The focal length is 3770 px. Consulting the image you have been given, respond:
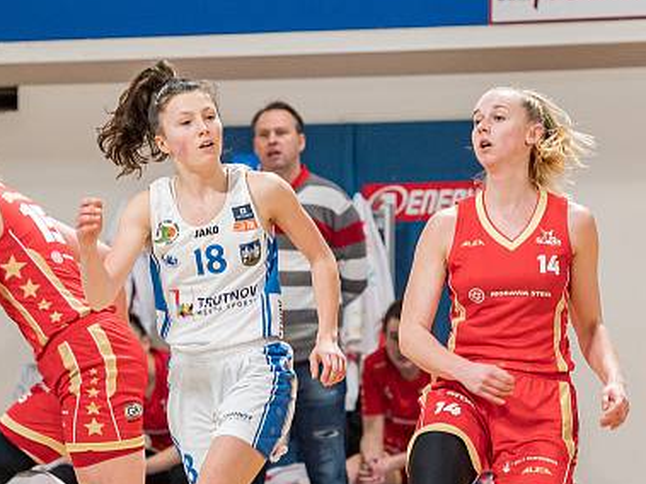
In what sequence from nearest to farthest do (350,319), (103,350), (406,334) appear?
(406,334)
(103,350)
(350,319)

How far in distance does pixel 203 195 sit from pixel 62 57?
963 cm

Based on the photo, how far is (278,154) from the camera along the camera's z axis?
16052 mm

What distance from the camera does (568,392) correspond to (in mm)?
9462

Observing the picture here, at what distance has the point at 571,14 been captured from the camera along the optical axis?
18962 millimetres

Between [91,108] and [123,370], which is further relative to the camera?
[91,108]

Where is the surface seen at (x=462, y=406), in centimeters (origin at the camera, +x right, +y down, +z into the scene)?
(34, 40, 928)

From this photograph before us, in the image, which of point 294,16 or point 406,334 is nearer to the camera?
point 406,334

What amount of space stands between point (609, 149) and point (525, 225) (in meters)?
11.0

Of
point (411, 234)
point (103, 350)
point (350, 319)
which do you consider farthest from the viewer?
point (411, 234)

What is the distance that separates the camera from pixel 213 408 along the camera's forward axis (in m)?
10.7

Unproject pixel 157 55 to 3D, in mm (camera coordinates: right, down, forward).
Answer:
(-879, -992, 20049)

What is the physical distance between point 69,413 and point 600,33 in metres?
7.51

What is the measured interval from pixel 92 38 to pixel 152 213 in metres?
9.46

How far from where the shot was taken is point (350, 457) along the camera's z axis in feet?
61.5

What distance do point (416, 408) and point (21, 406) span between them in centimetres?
597

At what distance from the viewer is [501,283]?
374 inches

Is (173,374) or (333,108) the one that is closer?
(173,374)

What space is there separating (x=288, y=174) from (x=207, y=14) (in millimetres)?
3716

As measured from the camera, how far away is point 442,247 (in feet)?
31.8

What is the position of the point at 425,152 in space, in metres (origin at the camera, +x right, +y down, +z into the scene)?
(0.57, -0.49, 20.87)

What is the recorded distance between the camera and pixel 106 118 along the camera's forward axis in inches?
867

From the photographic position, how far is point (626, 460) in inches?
802
